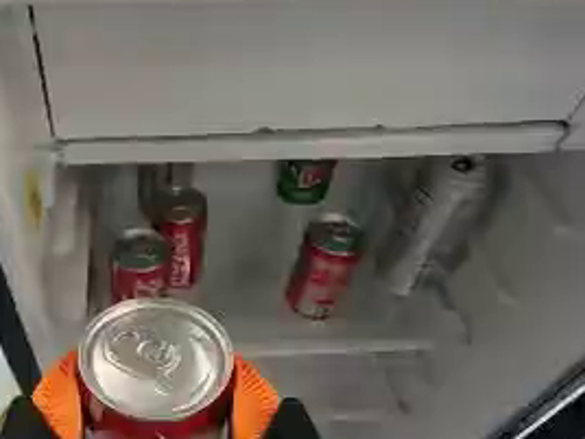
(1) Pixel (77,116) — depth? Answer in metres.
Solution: Looks like 0.295 metres.
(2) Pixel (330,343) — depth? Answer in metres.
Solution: Looks like 0.538 metres.
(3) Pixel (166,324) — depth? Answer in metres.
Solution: Looks like 0.179 metres.
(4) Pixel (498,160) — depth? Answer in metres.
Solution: Looks like 0.528 metres.
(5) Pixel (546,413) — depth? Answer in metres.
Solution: Looks like 0.503 metres.
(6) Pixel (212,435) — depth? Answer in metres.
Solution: Looks like 0.170 metres.
